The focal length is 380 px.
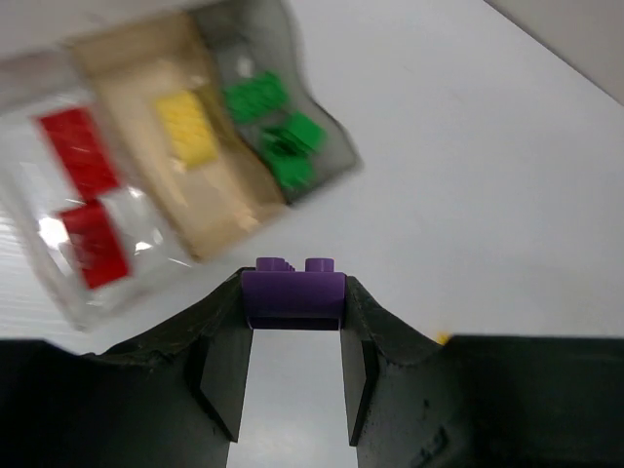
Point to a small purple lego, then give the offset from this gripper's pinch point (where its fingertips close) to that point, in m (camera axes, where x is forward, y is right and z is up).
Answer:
(293, 291), offset (-0.021, 0.000, -0.001)

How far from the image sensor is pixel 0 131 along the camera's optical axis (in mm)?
264

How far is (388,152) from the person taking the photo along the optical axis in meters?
0.423

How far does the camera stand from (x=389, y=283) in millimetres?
419

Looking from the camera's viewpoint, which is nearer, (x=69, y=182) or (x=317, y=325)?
(x=317, y=325)

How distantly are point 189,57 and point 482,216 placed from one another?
1.276 feet

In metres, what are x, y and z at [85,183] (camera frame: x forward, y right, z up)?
(0.283, -0.169, 0.040)

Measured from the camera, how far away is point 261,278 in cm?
12.9

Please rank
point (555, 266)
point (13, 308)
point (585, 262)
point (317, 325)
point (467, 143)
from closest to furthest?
1. point (317, 325)
2. point (13, 308)
3. point (467, 143)
4. point (555, 266)
5. point (585, 262)

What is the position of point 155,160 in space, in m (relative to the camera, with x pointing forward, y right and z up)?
(0.312, -0.128, 0.063)

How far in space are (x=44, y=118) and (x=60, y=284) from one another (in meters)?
0.120

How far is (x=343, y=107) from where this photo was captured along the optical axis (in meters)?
0.398

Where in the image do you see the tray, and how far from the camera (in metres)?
[235, 209], 0.341 metres

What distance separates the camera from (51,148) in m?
0.277

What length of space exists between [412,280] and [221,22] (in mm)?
322

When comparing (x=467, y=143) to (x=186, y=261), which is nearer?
(x=186, y=261)

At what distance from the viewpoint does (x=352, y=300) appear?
111mm

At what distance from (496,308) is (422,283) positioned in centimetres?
13.5

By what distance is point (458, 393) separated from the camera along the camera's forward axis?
0.038 metres
